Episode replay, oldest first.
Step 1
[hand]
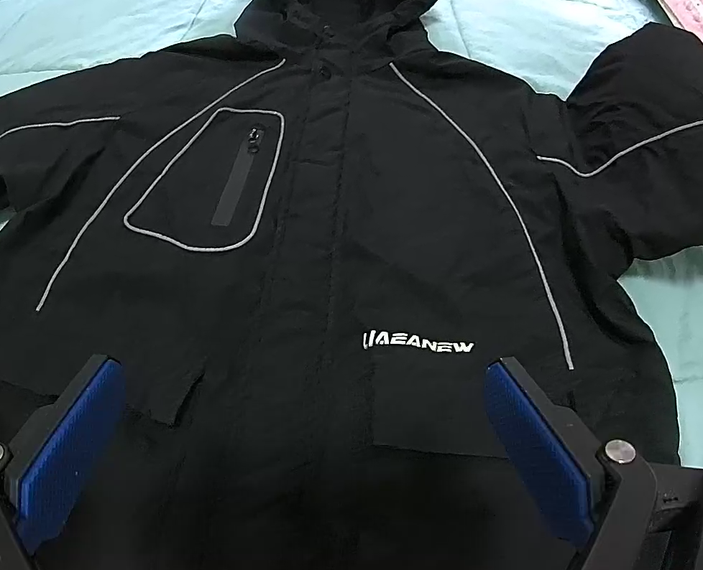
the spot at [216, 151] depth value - 0.33 meters
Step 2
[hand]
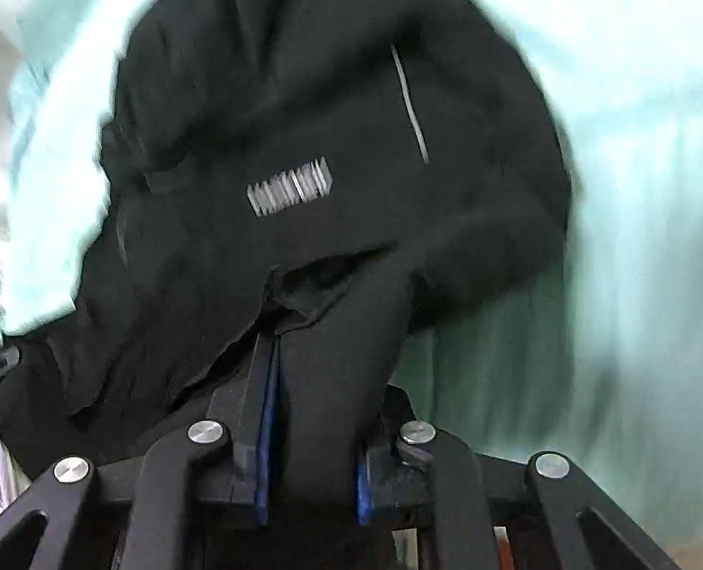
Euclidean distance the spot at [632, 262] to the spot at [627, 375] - 0.05 meters
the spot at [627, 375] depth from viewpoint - 0.16 meters
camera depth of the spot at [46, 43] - 0.90 meters
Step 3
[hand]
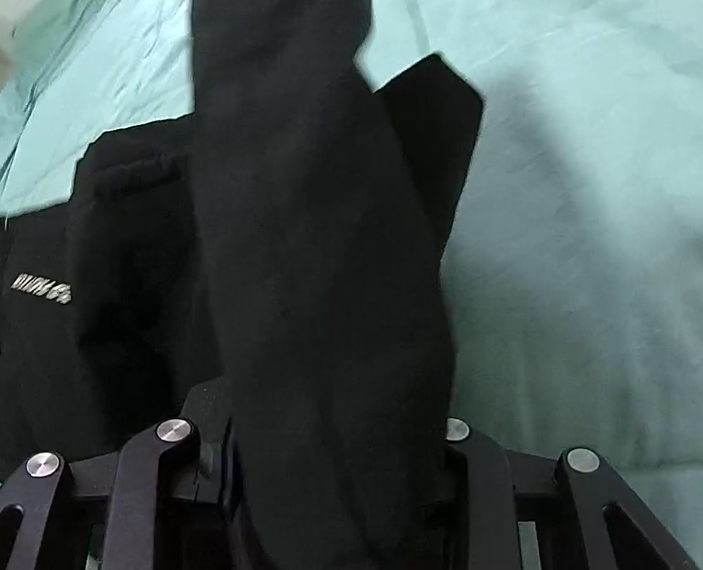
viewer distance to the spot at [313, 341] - 0.08 meters
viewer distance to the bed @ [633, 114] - 0.17 meters
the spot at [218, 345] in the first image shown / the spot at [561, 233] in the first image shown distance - 0.24 meters
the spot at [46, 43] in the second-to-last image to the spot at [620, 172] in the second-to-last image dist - 1.38 meters
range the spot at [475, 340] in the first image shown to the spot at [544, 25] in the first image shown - 0.48 meters
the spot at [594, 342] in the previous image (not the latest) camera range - 0.17 meters
